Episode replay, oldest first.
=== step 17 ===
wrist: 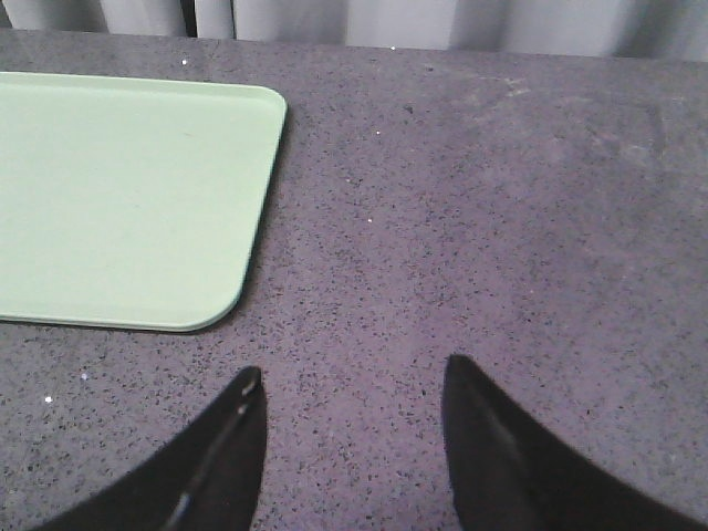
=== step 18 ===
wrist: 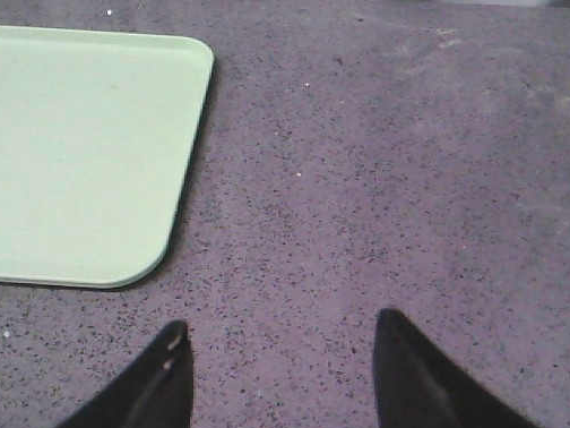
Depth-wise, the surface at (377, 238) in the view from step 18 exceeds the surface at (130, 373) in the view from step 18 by twenty-nine centimetres.
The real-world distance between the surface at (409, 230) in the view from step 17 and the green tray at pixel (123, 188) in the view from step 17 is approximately twenty-two centimetres.
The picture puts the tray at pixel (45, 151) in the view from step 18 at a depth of forty-two centimetres.
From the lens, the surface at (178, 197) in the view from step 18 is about thirty-eight centimetres away.
